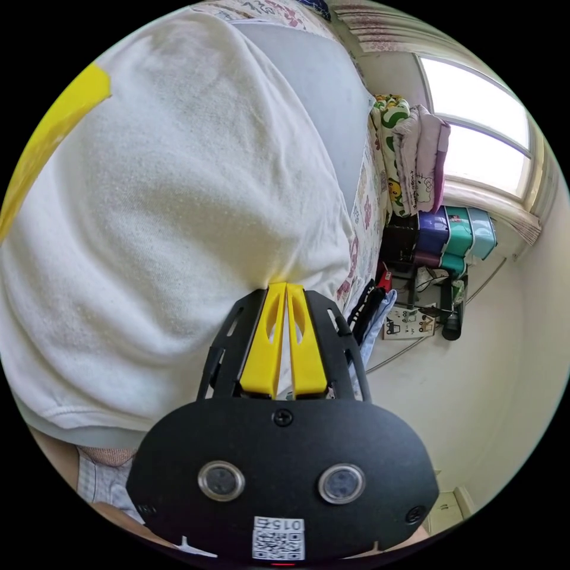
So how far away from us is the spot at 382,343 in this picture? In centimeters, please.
Depth: 299 centimeters.
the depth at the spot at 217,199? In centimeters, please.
It's roughly 14 centimeters from the lens.
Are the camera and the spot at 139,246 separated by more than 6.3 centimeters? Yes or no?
yes
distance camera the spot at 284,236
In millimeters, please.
The camera is 207 millimeters from the spot at 284,236.
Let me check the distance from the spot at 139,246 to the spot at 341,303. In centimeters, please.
approx 82 centimeters
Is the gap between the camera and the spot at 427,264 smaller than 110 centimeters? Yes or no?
no
